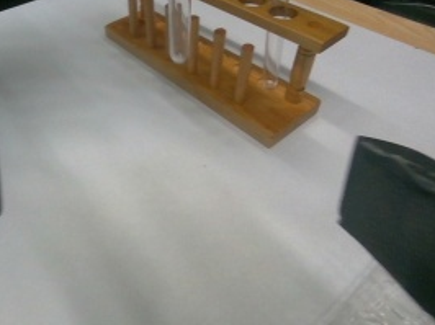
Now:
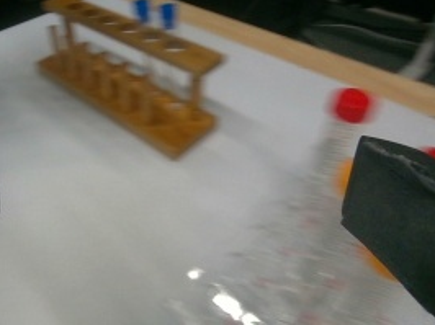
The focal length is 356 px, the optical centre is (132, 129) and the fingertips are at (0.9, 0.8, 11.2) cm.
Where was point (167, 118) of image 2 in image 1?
[259, 97]
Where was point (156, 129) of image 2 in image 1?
[247, 109]
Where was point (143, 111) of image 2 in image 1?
[235, 88]
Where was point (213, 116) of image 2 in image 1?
[317, 99]
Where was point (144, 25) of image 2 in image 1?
out of view
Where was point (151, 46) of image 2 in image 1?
[254, 12]
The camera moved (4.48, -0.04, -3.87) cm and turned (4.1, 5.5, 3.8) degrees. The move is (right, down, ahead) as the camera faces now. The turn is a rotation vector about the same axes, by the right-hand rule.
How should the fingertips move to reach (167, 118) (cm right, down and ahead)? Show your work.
Match in image 1: (259, 97)
Lens distortion: small
With the camera's turn undone = (259, 97) rotated by (-4.1, -5.5, -3.8) degrees = (220, 116)
Parallax in x = 220 - 167 = 53 px
Pixels from centre = 220 - 132 = 88 px
Depth = (focal length * move right - pixels from centre * move ahead) / parallax = (356 * 4.48 - 88 * (-3.87)) / 53 = (1594.88 - (-340.56)) / 53 = 1935.44 / 53 = 36.5 cm
Right of the camera = (x - centre x) * depth / focal length = (167 - 132) * 36.5 / 356 = 3.6 cm
Down from the camera = (y - centre y) * depth / focal length = (118 - 129) * 36.5 / 356 = -1.1 cm
From the fingertips = (right, down, depth) - fingertips = (3.6, -1.1, 36.5) - (0.9, 0.8, 11.2) = (2.7, -1.9, 25.3) cm
Would the fingertips close on that exact spot? no
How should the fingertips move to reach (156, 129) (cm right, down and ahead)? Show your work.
Match in image 1: (247, 109)
Lens distortion: small
With the camera's turn undone = (247, 109) rotated by (-4.1, -5.5, -3.8) degrees = (209, 128)
Parallax in x = 209 - 156 = 53 px
Pixels from centre = 209 - 132 = 77 px
Depth = (focal length * move right - pixels from centre * move ahead) / parallax = (356 * 4.48 - 77 * (-3.87)) / 53 = (1594.88 - (-297.99)) / 53 = 1892.87 / 53 = 35.7 cm
Right of the camera = (x - centre x) * depth / focal length = (156 - 132) * 35.7 / 356 = 2.4 cm
Down from the camera = (y - centre y) * depth / focal length = (129 - 129) * 35.7 / 356 = 0.0 cm
From the fingertips = (right, down, depth) - fingertips = (2.4, 0.0, 35.7) - (0.9, 0.8, 11.2) = (1.5, -0.8, 24.5) cm
Would the fingertips close on that exact spot? no
